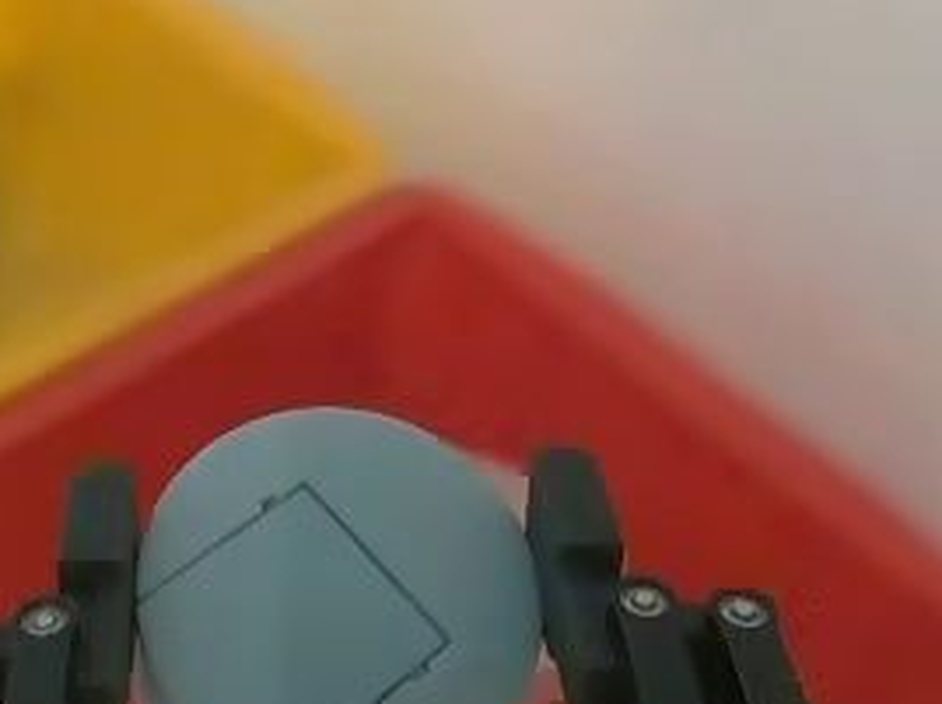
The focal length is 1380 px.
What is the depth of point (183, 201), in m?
0.403
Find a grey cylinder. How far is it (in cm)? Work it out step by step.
Location: (337, 618)
Opposite edges: (139, 614), (537, 585)
Span in the image = √((537 - 139)² + (614 - 585)²) = 399 px
Real span ≈ 4.5 cm
Distance = focal length × real span / span in the image = 1380 × 4.5 / 399 = 15.6 cm
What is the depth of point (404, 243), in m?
0.333
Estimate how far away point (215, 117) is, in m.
0.389
